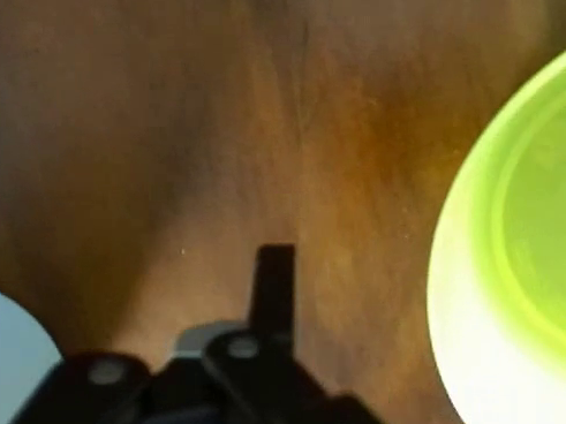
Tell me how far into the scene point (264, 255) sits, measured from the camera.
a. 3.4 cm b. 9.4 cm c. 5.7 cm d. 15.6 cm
d. 15.6 cm
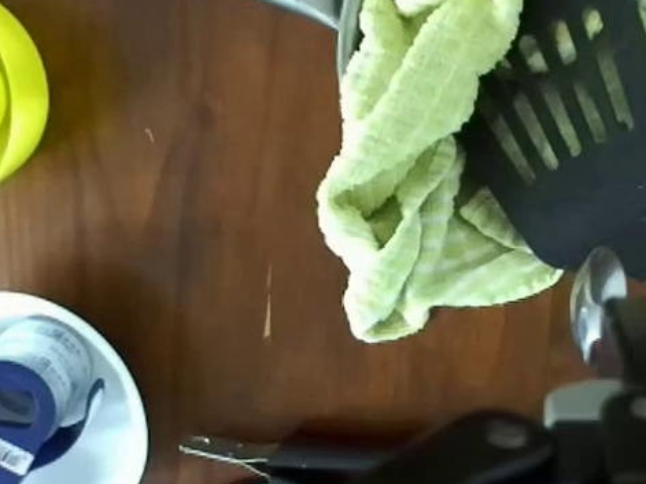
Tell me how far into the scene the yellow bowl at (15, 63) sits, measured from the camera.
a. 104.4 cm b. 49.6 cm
b. 49.6 cm
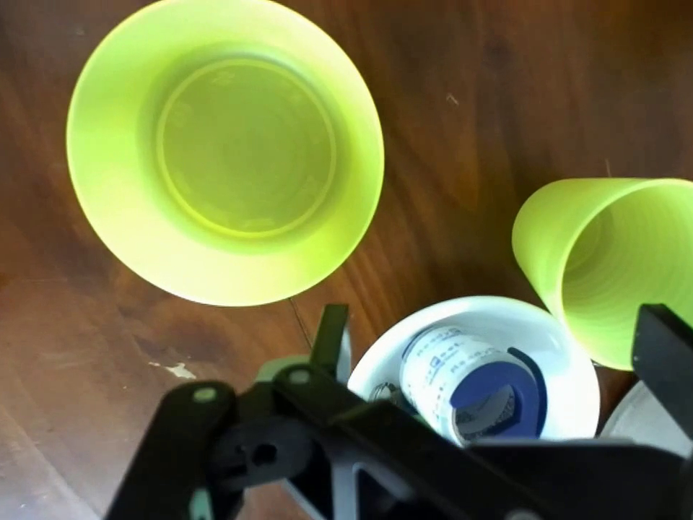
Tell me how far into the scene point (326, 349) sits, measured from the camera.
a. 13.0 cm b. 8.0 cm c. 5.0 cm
a. 13.0 cm
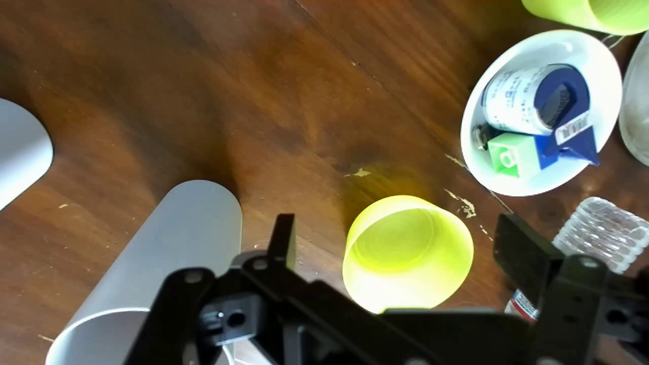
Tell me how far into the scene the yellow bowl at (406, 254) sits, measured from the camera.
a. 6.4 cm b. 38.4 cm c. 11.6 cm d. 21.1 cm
b. 38.4 cm
